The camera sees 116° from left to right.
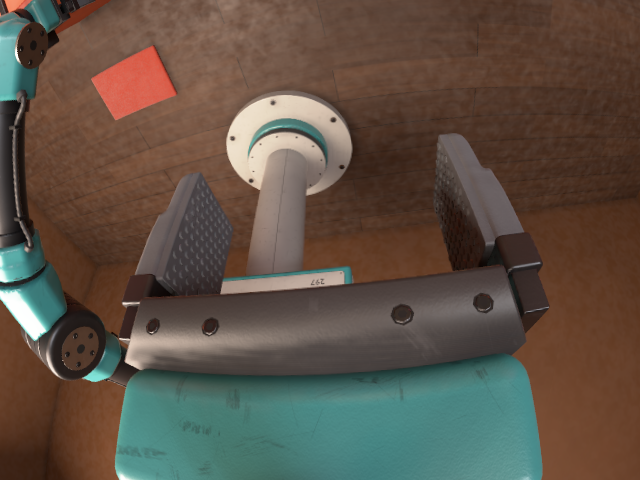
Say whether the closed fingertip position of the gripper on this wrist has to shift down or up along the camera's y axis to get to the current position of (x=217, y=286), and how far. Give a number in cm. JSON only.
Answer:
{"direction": "down", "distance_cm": 4.2}

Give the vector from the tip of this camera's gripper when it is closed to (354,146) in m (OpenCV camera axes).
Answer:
(0.150, -0.386, 1.202)

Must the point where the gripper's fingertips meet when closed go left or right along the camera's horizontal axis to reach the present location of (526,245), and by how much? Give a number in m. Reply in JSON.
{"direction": "right", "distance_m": 0.053}

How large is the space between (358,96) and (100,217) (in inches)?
66.88

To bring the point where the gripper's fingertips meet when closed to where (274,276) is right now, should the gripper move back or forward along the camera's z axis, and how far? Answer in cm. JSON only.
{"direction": "forward", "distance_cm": 60.5}

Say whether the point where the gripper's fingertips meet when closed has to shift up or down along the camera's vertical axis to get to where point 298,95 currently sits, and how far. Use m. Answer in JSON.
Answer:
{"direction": "up", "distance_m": 0.520}

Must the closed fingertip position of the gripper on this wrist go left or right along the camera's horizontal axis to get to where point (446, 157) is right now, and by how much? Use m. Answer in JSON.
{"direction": "right", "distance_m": 0.043}

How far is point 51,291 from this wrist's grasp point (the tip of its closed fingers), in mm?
364

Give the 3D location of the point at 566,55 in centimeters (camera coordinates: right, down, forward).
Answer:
(103.0, -77.1, 86.6)

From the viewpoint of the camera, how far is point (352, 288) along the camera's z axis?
0.068m

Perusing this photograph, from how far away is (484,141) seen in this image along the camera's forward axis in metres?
1.270

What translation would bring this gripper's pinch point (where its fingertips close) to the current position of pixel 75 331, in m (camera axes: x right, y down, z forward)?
(-0.318, 0.141, 0.181)

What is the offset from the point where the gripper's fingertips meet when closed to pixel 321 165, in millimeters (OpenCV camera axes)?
(5, -277, 1114)

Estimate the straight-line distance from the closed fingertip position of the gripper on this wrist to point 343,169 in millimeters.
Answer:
1286

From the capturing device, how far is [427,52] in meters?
0.971

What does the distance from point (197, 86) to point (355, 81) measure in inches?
24.41

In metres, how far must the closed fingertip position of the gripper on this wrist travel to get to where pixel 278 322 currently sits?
0.076

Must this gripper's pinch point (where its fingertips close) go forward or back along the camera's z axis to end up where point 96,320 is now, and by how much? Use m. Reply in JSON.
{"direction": "forward", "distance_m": 0.218}

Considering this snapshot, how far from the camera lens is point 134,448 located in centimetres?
5.1

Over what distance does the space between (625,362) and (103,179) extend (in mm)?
2902
